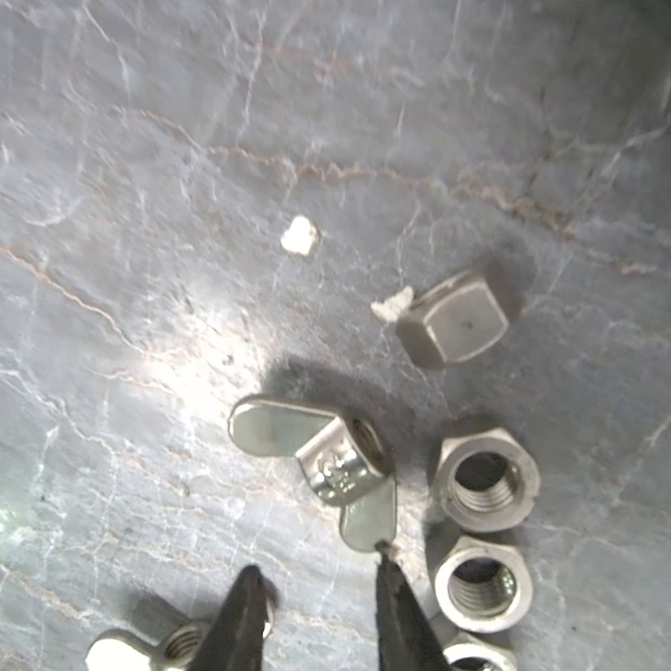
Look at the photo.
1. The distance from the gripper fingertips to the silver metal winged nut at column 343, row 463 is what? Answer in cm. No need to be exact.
about 3 cm
